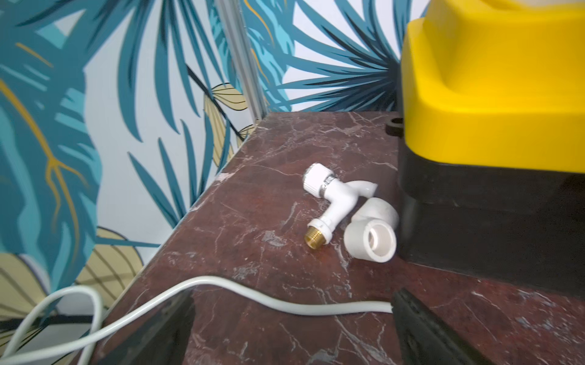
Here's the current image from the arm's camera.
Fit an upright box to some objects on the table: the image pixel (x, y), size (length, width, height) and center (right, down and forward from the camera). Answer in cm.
- white pipe elbow fitting: [370, 235], [6.0, 4.1, 5.1], [7.7, 4.7, 19.6] cm

